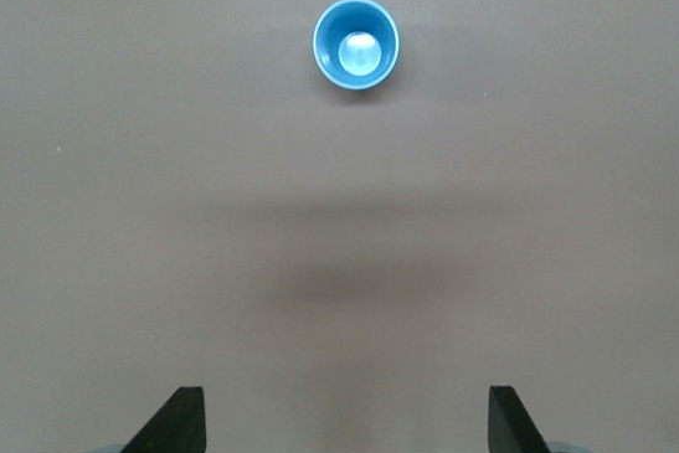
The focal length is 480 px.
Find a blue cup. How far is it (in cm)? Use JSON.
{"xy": [356, 39], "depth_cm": 52.5}
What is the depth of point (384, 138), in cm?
56.2
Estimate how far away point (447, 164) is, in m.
0.571
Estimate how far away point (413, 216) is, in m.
0.587
